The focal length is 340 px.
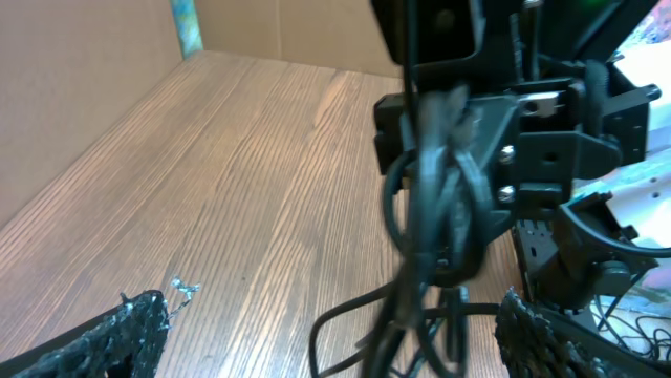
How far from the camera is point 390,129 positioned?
18.6cm

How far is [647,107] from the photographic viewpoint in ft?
0.685

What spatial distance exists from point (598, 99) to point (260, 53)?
85.1 centimetres

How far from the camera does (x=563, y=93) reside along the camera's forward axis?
0.500 ft

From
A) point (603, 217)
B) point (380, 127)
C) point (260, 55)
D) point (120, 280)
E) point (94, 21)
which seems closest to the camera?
point (380, 127)

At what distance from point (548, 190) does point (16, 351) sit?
0.534 metres

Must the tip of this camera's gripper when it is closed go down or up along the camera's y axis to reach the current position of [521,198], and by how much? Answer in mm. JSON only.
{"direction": "up", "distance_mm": 29}

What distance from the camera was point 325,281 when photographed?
0.460 m

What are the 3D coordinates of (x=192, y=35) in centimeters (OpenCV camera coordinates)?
(-37.1, -39.6, 86.9)

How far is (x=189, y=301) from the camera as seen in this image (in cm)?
42.7

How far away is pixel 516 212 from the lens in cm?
16.3

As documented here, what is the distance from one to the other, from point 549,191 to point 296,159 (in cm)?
49.8

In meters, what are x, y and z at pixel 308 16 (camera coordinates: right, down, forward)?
(-0.065, -0.404, 0.792)

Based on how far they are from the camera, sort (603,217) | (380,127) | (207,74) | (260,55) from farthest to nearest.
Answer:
1. (260,55)
2. (207,74)
3. (603,217)
4. (380,127)

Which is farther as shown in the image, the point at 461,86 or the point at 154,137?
the point at 154,137

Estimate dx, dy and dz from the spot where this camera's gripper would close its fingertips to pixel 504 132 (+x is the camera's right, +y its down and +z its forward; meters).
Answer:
(0.070, -0.057, 0.044)

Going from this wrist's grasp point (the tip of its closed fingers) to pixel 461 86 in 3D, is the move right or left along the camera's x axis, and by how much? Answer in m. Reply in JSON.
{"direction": "right", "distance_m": 0.062}

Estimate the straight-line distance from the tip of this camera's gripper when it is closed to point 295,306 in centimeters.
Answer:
36.2

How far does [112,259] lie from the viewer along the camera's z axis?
45.9 cm

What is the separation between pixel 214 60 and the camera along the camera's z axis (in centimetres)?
85.9

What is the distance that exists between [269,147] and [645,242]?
1.784ft

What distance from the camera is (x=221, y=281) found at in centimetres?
45.0

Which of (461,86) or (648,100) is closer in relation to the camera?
(461,86)

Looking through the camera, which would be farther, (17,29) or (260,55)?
(260,55)

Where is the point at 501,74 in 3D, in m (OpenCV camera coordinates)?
(0.076, -0.054, 0.157)

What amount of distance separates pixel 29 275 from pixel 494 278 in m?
0.621

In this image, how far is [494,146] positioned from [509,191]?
3.4 cm
